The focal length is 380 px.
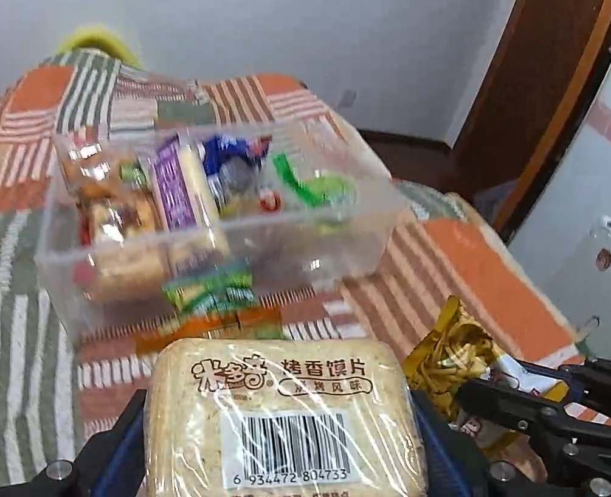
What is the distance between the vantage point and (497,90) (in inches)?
74.67

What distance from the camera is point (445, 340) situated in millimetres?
168

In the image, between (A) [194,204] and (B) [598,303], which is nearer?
(A) [194,204]

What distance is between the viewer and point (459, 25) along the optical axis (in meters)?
1.737

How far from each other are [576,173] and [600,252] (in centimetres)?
51.3

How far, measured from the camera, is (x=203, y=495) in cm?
7.0

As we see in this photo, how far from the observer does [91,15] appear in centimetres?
108.8

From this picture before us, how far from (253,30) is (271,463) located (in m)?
1.715

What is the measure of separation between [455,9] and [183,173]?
212.0 centimetres

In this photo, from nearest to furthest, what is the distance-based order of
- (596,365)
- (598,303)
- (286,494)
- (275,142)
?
(286,494) < (596,365) < (275,142) < (598,303)

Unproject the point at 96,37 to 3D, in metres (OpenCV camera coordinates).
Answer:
(-0.802, -0.878, 1.150)

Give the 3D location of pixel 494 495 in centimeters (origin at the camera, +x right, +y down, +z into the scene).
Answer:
(4.4, 5.3, 6.2)

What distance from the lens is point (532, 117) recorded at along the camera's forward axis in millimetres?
1699

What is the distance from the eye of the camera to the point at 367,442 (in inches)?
3.37

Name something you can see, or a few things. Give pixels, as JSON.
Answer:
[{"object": "clear plastic bin", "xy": [342, 243]}]

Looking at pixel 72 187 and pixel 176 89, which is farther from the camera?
pixel 176 89

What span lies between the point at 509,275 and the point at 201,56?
1.534 metres

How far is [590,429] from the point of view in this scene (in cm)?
10.2
